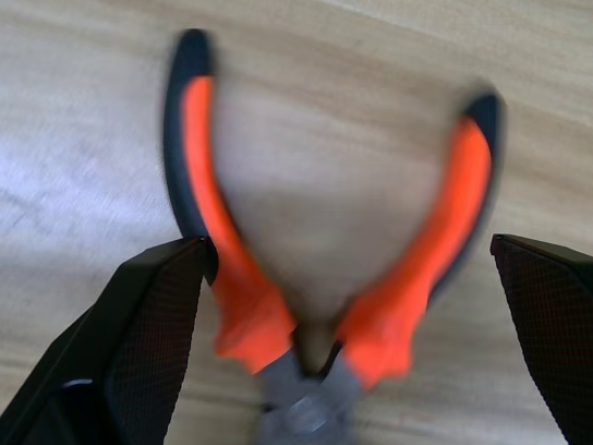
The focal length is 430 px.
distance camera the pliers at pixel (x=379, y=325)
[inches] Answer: 4.3 inches
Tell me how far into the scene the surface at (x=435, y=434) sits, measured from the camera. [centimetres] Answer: 13.3 centimetres
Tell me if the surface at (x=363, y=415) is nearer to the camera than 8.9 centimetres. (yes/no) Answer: no
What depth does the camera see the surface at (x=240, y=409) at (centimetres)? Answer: 12.2 centimetres
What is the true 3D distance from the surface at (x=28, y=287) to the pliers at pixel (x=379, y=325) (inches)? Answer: 3.6 inches
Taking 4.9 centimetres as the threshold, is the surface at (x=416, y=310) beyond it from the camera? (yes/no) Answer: yes
